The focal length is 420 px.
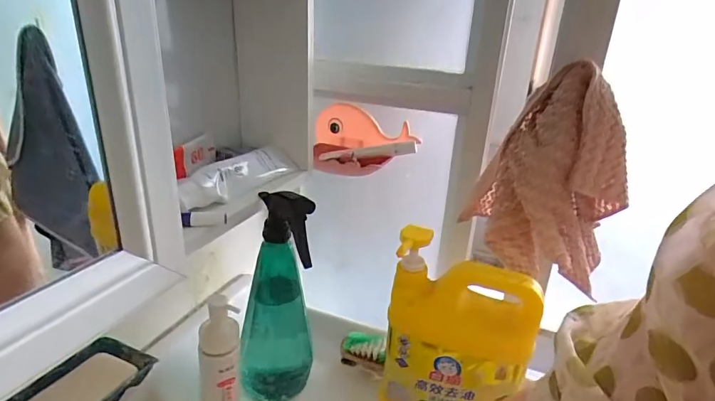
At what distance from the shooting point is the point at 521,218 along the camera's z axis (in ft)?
1.59

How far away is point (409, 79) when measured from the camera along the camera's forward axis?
0.57 meters

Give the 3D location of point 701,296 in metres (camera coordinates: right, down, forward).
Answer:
(0.168, 0.047, 0.208)

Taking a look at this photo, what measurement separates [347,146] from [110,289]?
412 millimetres

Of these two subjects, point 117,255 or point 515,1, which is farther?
point 515,1

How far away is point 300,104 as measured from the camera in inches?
29.46

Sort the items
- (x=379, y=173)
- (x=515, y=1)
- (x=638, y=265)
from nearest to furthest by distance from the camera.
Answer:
(x=515, y=1) → (x=379, y=173) → (x=638, y=265)

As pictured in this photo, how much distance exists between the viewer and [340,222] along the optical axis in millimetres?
644

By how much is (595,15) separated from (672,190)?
76.7 centimetres

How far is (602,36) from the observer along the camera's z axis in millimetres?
444

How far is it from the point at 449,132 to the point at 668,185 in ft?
2.39

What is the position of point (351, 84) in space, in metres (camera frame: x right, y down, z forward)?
(-0.008, -0.162, 0.590)

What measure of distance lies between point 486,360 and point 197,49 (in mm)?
570

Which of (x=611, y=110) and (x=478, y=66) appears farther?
(x=478, y=66)

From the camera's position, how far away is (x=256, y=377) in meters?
0.51

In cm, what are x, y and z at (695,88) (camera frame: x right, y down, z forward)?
(73.7, -24.5, 92.6)

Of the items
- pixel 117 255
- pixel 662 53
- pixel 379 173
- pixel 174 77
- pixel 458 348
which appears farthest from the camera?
pixel 662 53

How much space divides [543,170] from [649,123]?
65.4cm

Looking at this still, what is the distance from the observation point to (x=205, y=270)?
0.58 metres

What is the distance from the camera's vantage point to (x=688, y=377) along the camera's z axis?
0.20m

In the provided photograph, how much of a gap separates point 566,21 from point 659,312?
336mm

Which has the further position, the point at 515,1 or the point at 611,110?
the point at 515,1

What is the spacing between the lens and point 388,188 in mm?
618
